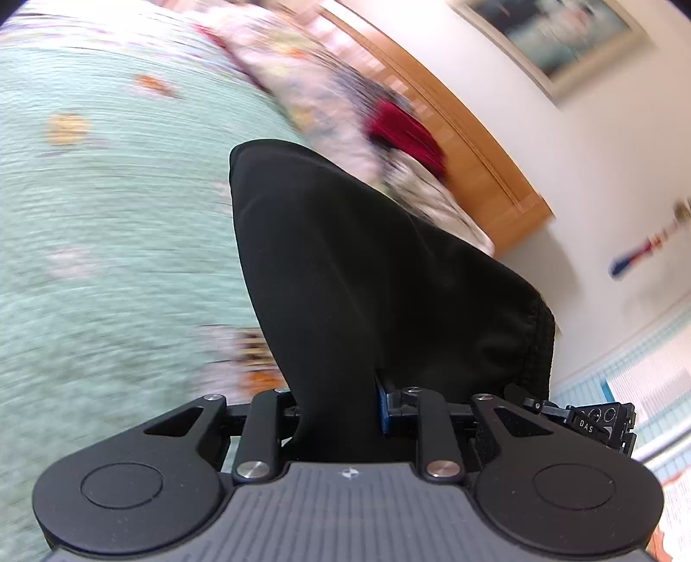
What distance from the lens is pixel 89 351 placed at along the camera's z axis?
0.675 feet

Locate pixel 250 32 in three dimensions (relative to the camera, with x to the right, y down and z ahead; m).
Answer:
(-0.416, -1.103, 0.937)

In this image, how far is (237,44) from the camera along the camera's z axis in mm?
924

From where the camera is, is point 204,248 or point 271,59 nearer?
point 204,248

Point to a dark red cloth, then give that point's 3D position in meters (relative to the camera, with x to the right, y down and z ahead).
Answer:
(406, 129), at (0.167, -0.520, 0.878)

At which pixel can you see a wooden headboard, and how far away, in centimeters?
(475, 143), 121.8 centimeters

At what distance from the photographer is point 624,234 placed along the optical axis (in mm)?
1155

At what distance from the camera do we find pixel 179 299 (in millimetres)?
315

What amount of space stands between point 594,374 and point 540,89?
148.9cm

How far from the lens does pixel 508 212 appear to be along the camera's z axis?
1.228 meters

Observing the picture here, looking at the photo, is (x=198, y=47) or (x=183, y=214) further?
(x=198, y=47)

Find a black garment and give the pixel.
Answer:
(367,268)

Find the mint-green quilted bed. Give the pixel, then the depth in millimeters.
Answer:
(108,215), 284 millimeters

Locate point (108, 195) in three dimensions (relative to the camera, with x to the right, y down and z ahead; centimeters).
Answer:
(-29.6, -12.7, 29.4)

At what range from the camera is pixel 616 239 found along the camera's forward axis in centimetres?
118.3

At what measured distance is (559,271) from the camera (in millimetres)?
1344

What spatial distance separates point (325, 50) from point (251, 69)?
1.285 ft

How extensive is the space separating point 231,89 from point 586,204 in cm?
157.9

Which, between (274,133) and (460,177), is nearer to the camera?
(274,133)

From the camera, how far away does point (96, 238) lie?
0.260 m

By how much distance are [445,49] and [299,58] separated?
0.833 metres
